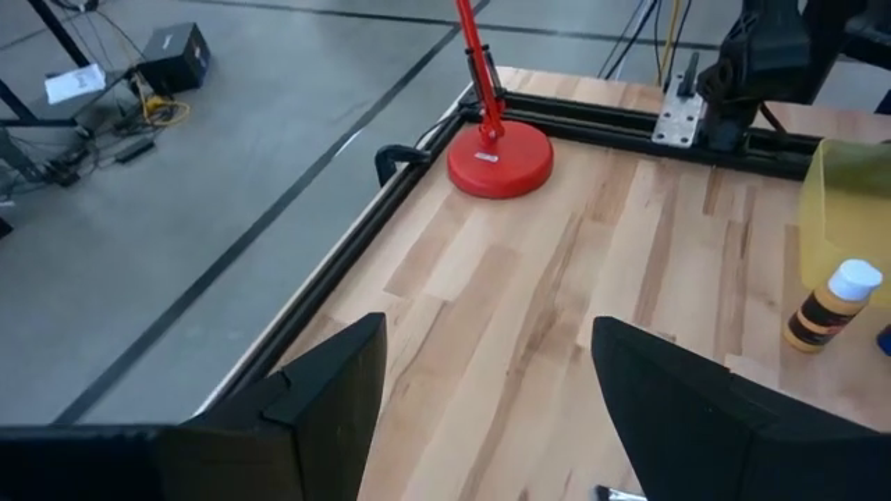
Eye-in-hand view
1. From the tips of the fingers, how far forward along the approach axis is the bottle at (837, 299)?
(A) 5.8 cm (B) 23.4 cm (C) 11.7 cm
B
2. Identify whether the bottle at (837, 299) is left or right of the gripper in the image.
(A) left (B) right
B
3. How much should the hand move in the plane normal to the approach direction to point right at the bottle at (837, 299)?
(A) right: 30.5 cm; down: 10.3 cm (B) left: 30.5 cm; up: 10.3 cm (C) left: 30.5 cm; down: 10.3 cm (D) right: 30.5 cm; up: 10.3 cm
A
